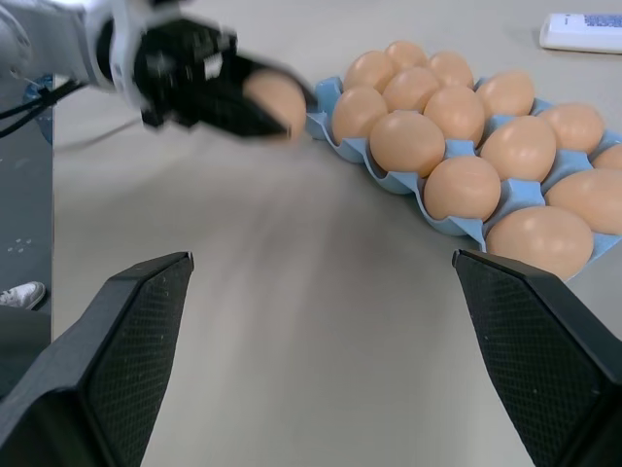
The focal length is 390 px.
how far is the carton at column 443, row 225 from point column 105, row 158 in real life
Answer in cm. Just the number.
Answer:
27.7
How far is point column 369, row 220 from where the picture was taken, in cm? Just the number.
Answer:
25.0
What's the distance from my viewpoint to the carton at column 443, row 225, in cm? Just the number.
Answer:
22.0
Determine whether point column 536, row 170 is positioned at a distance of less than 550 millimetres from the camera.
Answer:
Yes.
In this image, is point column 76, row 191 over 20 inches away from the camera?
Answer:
No.
